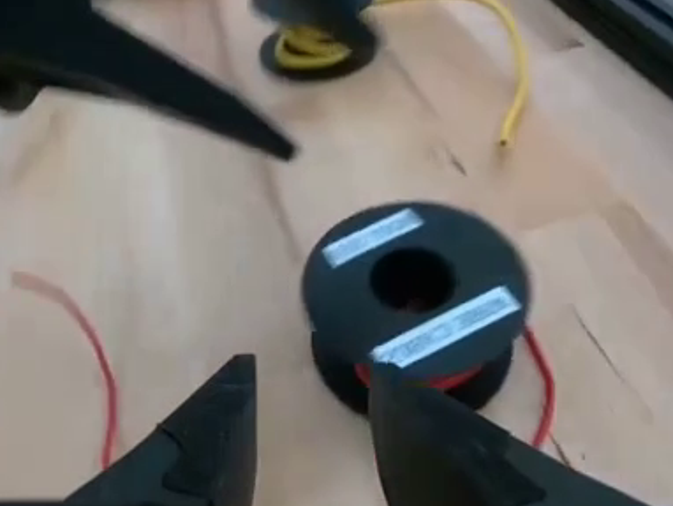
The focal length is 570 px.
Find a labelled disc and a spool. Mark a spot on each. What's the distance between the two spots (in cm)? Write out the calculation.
Labelled disc: pixel (349, 62), depth: about 30.9 cm
Spool: pixel (414, 290), depth: about 18.7 cm
Offset in the image plane: about 12.3 cm
Depth offset = 30.9 - 18.7 = 12.2 cm
Distance = sqrt(offset in the image plane^2 + depth offset^2) = sqrt(12.3^2 + 12.2^2) = 17.3 cm
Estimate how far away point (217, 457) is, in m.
0.068
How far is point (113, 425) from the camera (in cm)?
19.6
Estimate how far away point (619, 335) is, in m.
0.187
